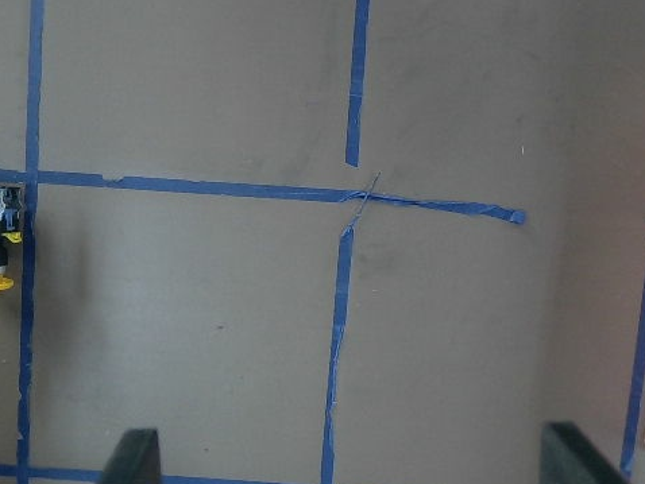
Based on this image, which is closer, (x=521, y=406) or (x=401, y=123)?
(x=401, y=123)

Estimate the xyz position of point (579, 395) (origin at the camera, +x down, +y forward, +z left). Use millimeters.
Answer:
(121, 505, -202)

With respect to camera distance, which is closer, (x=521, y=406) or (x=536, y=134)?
(x=536, y=134)

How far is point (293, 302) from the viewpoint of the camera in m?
0.49

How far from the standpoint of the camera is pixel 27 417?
0.49m

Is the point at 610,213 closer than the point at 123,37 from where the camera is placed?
No

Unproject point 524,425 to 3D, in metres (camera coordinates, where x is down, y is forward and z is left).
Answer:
(0.145, 0.508, -0.159)

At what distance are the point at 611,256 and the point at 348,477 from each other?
0.27m

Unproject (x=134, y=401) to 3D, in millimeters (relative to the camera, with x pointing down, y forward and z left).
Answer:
(126, 496, 149)

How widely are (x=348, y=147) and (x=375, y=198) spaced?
44 mm

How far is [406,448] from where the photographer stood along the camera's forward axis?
1.667ft

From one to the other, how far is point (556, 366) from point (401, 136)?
0.22 meters

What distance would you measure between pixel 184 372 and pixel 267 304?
8.6cm

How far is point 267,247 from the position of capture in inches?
18.94

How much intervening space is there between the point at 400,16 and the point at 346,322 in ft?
0.77

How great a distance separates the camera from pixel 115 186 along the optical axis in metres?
0.47

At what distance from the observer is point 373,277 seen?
1.597 ft

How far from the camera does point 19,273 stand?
47.9 cm

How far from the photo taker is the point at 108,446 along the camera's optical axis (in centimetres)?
50.1

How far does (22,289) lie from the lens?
18.92 inches

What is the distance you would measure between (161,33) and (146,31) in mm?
11
